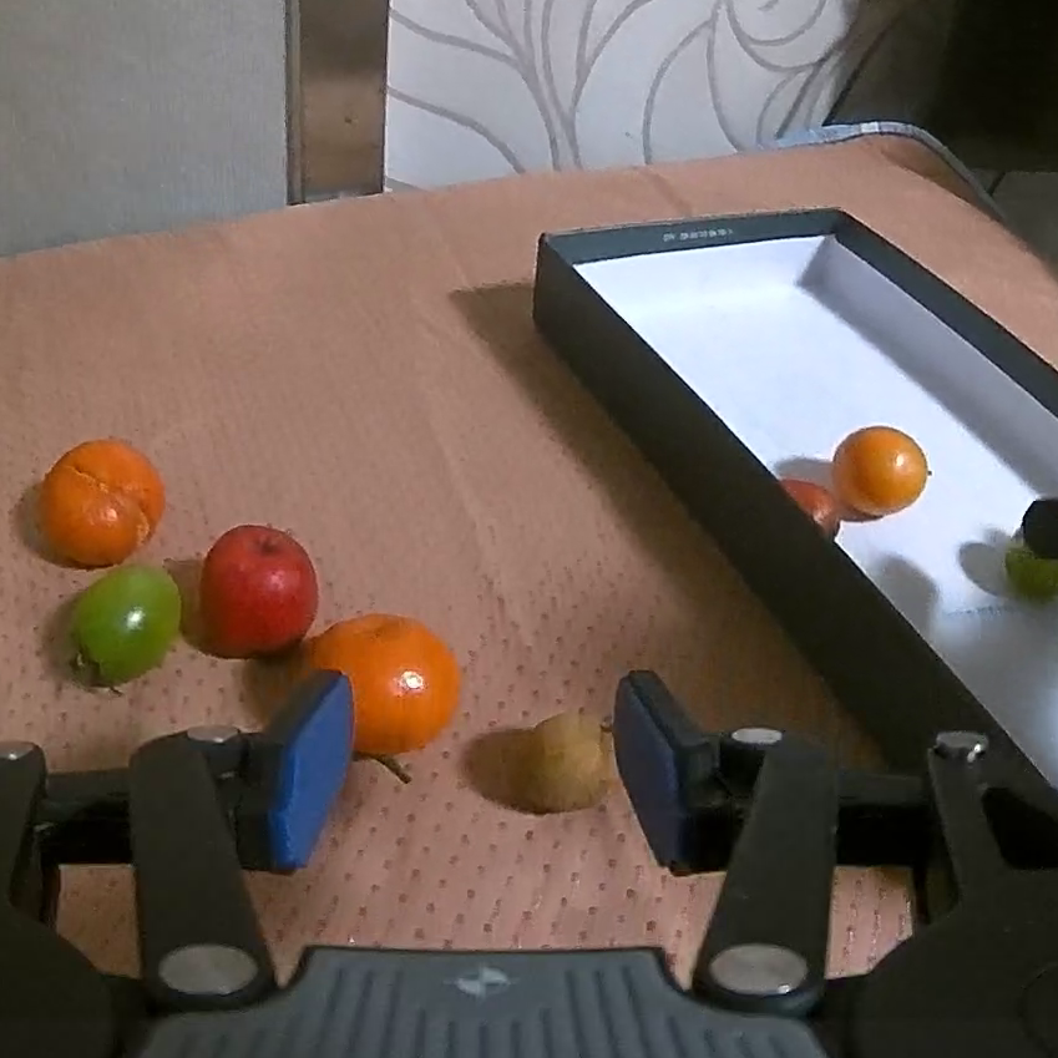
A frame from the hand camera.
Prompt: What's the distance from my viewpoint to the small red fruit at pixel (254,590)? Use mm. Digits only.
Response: 239

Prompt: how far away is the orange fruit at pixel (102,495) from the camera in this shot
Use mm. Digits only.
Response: 261

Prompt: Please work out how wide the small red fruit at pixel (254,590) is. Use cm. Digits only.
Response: 3.3

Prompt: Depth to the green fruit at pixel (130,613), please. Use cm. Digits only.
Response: 23.2

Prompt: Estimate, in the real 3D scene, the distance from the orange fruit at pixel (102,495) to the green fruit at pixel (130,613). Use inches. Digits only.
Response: 1.9

